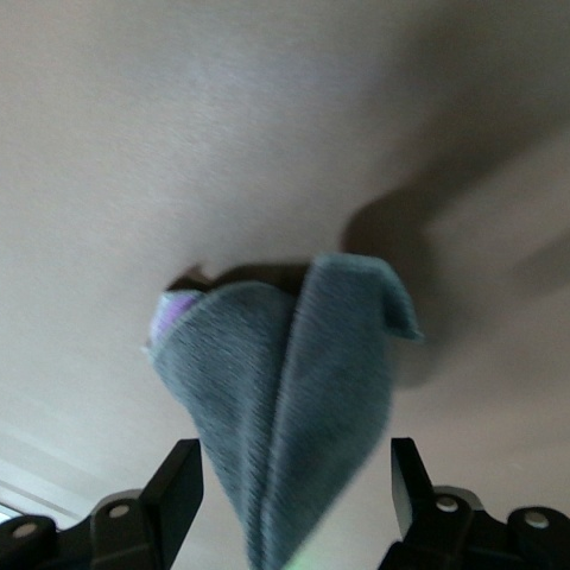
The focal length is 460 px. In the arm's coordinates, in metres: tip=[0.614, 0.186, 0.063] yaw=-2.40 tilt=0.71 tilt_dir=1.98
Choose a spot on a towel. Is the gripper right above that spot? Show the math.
Towel: at (278, 373)
Spot straight below the gripper: (296, 454)
Gap right in the picture ≈ -0.017 m
Gap up in the picture ≈ 0.002 m
Picture right, in the arm's axes = (cos(yaw), sin(yaw)) = (cos(-2.40), sin(-2.40)) = (-0.737, -0.675)
Picture up, in the arm's axes = (-sin(yaw), cos(yaw)) = (0.675, -0.737)
Move = gap right · picture right + gap up · picture up = -0.017 · (-0.737, -0.675) + 0.002 · (0.675, -0.737) = (0.014, 0.010) m
Goal = tip + move = (0.614, 0.186) + (0.014, 0.010) = (0.628, 0.196) m
Distance to move = √(0.014² + 0.010²) = 0.017 m
Lined up (within 0.02 m)? 0.017 < 0.02, so yes
